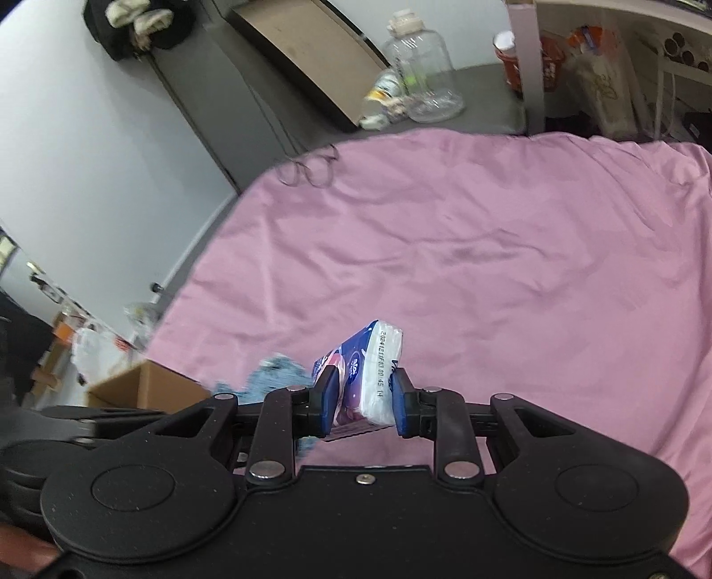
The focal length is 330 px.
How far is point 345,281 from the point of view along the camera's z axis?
356 millimetres

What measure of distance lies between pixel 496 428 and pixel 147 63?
1.734 m

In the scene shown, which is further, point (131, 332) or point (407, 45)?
point (131, 332)

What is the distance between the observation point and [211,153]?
1.424m

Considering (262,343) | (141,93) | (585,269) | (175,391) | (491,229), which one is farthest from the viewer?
(141,93)

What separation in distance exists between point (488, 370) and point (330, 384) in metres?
0.163

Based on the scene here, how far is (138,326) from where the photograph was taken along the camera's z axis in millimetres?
1097

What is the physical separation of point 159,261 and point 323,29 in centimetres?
117.4

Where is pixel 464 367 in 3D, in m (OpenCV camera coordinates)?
(0.077, 0.058, 0.248)

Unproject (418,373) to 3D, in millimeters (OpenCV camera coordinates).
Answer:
(42, 65, 262)

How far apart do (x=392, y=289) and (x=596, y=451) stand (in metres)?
0.277

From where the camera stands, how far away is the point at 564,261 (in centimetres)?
26.3

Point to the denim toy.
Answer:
(276, 379)

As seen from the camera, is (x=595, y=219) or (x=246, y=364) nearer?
(x=595, y=219)

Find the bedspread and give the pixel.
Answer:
(489,267)

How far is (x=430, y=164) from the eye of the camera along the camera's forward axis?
1.366 feet

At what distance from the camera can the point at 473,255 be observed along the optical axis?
310mm

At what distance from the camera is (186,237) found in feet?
4.600

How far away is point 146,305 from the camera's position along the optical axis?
1.126m
